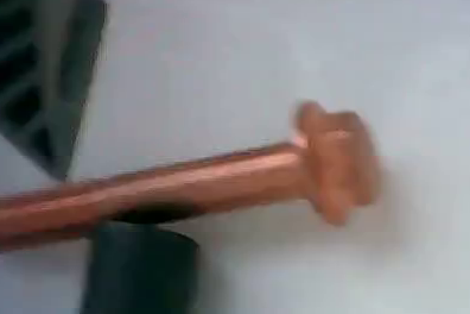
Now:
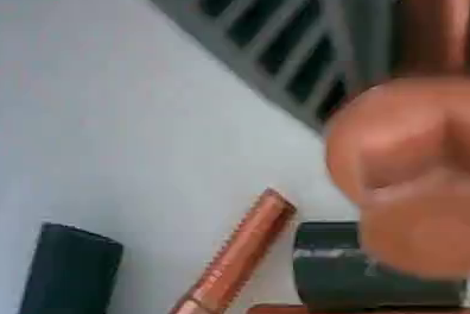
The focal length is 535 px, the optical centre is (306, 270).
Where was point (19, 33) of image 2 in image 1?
out of view
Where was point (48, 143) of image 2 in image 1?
out of view
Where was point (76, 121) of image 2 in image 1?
out of view
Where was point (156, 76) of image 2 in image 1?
out of view
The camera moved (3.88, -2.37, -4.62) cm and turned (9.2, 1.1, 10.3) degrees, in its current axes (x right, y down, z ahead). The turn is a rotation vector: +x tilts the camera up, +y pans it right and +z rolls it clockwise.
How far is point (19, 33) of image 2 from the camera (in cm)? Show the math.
Same point in image 1: out of view, so can't triangulate
Depth by eye: about 24.4 cm
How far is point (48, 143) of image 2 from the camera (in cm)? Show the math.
Same point in image 1: out of view, so can't triangulate
Depth by eye: about 24.7 cm
